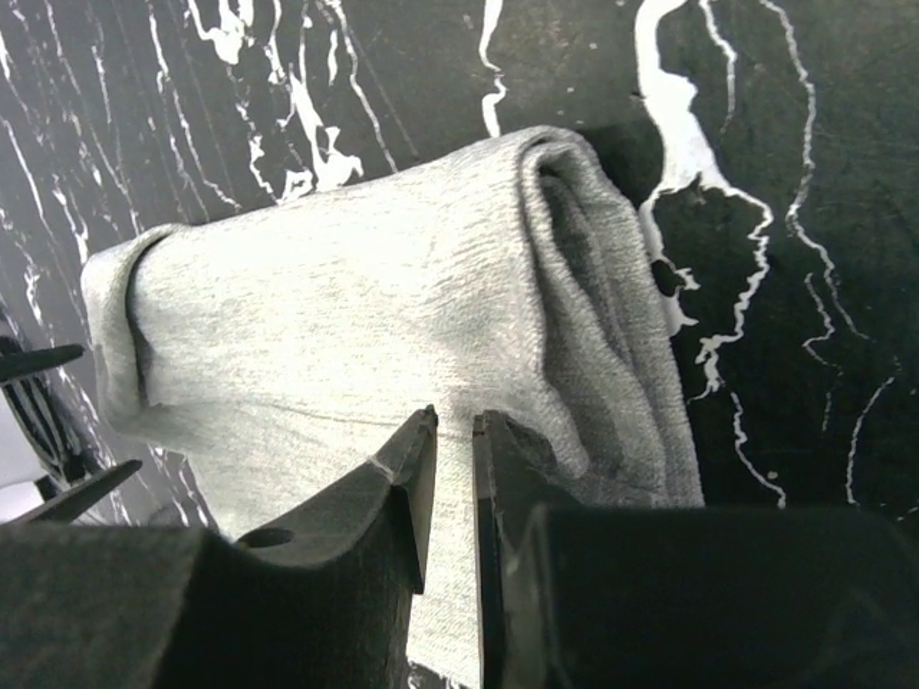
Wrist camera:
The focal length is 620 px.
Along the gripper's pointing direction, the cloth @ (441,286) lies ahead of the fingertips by 1.0cm.
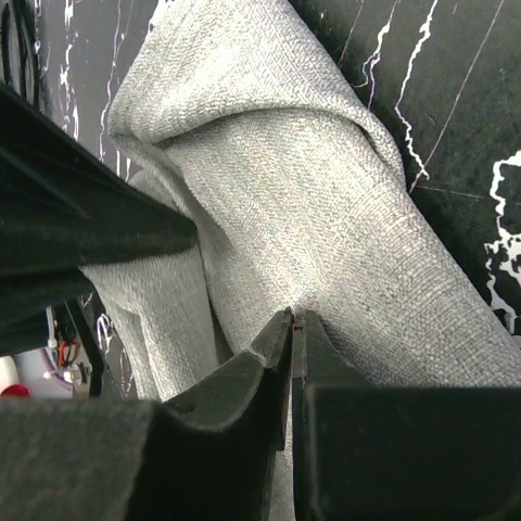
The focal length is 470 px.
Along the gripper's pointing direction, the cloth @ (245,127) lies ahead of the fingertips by 4.1cm.
